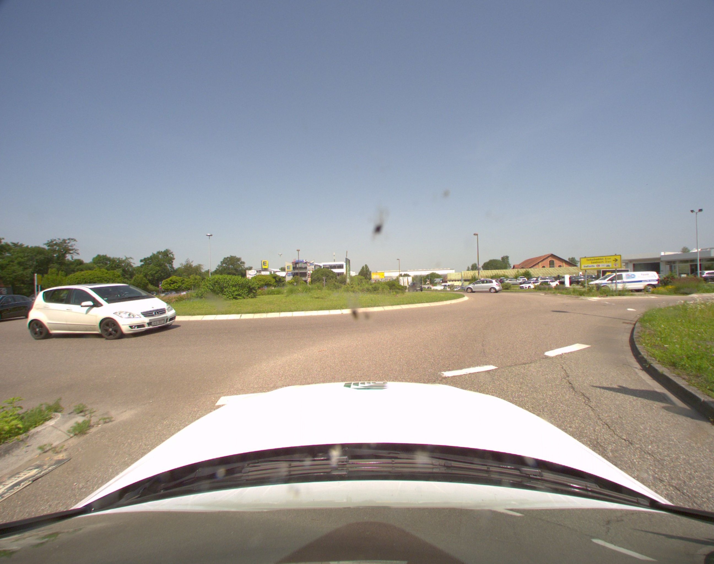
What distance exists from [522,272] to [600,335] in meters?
83.3

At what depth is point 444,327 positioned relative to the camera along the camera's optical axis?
799 cm

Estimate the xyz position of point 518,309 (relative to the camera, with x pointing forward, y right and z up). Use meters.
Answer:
(12.11, 7.08, -1.29)

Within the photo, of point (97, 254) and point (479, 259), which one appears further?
point (97, 254)

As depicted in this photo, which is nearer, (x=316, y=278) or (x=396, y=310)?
(x=396, y=310)

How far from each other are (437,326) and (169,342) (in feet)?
24.0

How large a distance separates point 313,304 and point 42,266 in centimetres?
9070

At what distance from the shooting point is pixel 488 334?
6.95 m

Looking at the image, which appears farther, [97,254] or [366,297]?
[97,254]

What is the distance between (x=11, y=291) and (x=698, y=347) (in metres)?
99.6

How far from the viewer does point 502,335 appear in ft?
22.4

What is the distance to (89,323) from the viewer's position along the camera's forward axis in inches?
299

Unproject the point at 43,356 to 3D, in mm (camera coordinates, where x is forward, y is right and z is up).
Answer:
(6013, -7171, -1694)

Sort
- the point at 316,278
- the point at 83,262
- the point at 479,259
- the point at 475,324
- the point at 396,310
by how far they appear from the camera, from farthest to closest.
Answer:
the point at 83,262, the point at 316,278, the point at 479,259, the point at 396,310, the point at 475,324

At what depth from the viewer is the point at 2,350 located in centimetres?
682

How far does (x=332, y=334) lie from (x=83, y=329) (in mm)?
7252

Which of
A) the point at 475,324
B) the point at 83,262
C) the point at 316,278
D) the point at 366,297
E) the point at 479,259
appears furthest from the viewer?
the point at 83,262

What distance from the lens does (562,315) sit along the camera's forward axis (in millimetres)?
10086

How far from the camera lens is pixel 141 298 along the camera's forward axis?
8.72m

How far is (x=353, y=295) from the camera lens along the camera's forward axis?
17.0 meters

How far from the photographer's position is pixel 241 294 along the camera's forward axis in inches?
731

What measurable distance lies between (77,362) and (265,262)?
65.6m

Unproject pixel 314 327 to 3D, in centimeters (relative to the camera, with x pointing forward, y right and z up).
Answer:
(834, -148, -145)
